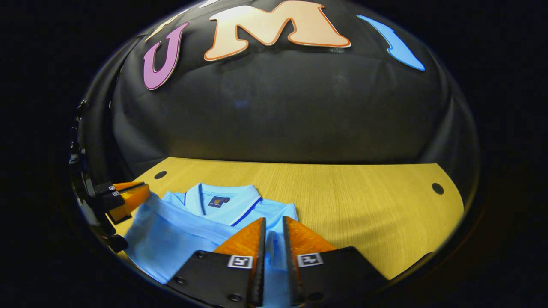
Does the table at (364, 201) fall at a range of less than 0.3 meters from the camera?

yes

If I drew a straight line from the collar at (222, 201) to the spot at (158, 153), how long would it be?

roughly 0.472 meters

What's the depth to the collar at (222, 201)?

roughly 0.246 meters

How far apart are the table at (364, 201) and the spot at (363, 226) in real space, point to point?

roughly 0.066 meters

What's the distance from my viewpoint to the spot at (249, 69)?

roughly 0.248 meters

What's the range from the camera to the shirt at (180, 231)?

roughly 0.157 meters

is the spot at (213, 253) behind the spot at (363, 226) depth-wise

no

Let me know whether the spot at (158, 153) is farther from the camera than 0.7 meters.

no

